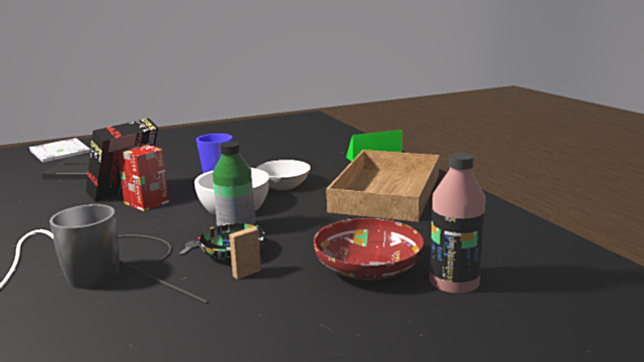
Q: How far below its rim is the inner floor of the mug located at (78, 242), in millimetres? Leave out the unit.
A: 88
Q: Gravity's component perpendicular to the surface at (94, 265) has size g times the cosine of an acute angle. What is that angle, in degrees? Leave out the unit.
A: 84
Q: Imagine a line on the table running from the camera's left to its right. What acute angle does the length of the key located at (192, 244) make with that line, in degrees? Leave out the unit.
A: 70
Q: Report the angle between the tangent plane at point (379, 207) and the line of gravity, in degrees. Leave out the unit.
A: 0
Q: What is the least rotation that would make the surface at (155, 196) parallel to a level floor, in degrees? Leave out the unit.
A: 90
